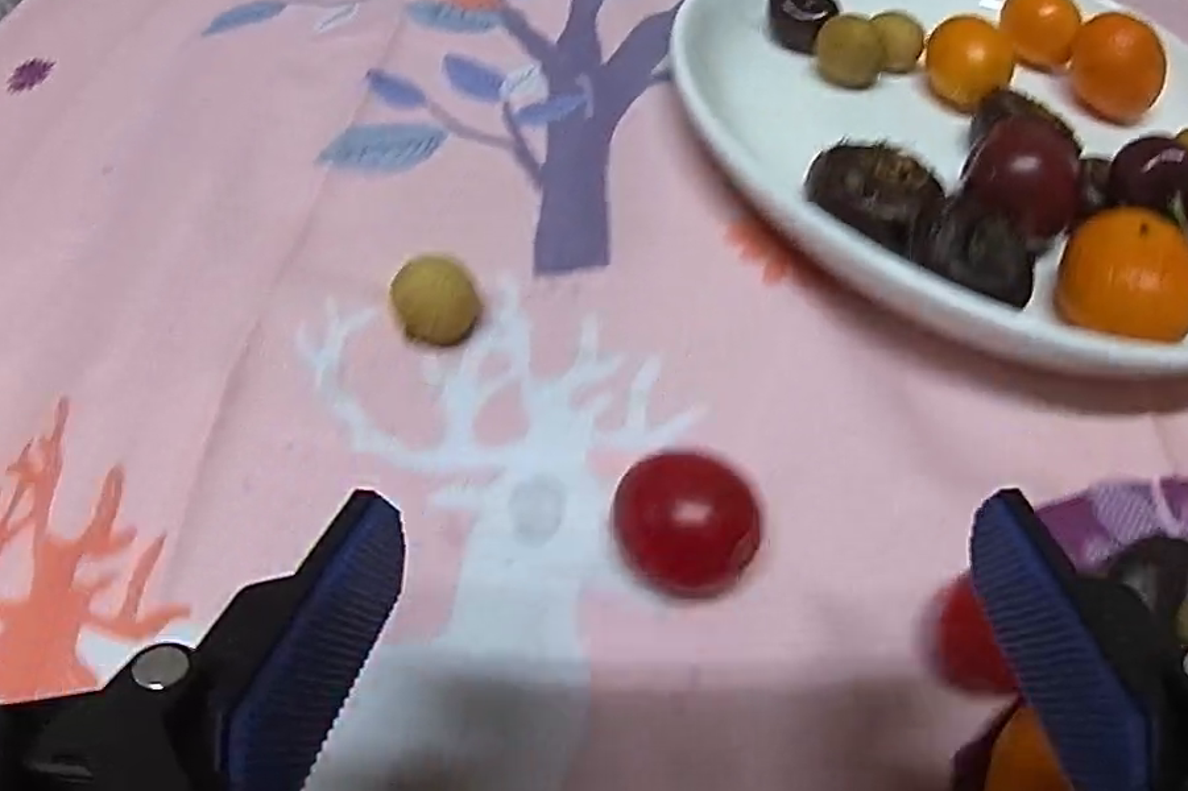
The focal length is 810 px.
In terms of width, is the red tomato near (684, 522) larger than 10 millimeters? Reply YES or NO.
YES

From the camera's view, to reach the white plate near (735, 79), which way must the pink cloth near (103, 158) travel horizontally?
right

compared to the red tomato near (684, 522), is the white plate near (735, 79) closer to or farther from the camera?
farther

